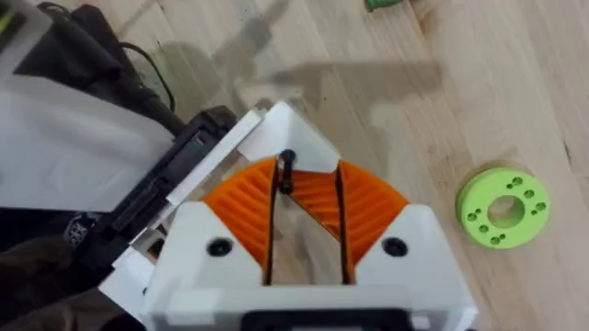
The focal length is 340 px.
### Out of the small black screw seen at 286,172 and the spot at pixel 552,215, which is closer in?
I'd say the small black screw seen at 286,172.

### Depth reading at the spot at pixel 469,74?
Somewhere near 34.3 cm.

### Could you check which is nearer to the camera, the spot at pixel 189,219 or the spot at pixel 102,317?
It's the spot at pixel 189,219.

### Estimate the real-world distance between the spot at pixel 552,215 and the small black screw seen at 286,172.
Around 34.4 cm.

